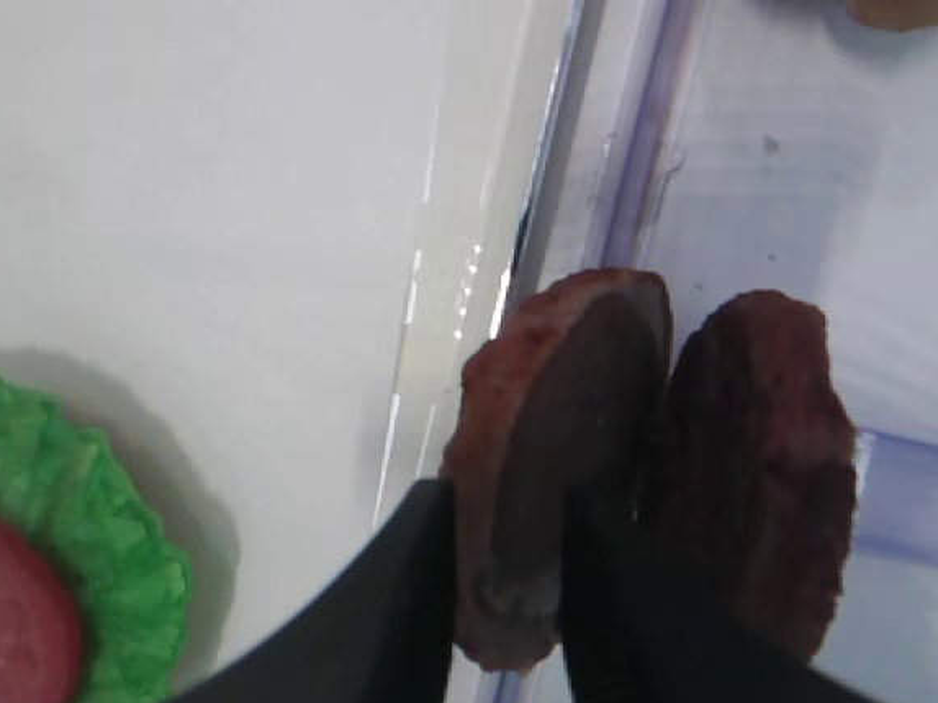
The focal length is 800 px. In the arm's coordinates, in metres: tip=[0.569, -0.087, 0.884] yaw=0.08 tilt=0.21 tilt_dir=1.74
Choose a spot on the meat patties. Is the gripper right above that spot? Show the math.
Meat patties: at (559, 461)
Going straight down, the gripper lands at: (508, 512)
Gap right in the picture ≈ 0.009 m
Gap up in the picture ≈ 0.004 m
Picture right, in the arm's axes = (cos(yaw), sin(yaw)) = (cos(0.08), sin(0.08)) = (0.997, 0.080)
Picture up, in the arm's axes = (-sin(yaw), cos(yaw)) = (-0.080, 0.997)
Move = gap right × picture right + gap up × picture up = 0.009 × (0.997, 0.080) + 0.004 × (-0.080, 0.997) = (0.009, 0.005) m
New position = tip + move = (0.569, -0.087) + (0.009, 0.005) = (0.578, -0.082) m
Distance to move = √(0.009² + 0.005²) = 0.010 m
Lined up (within 0.02 m)? 0.010 < 0.02, so yes
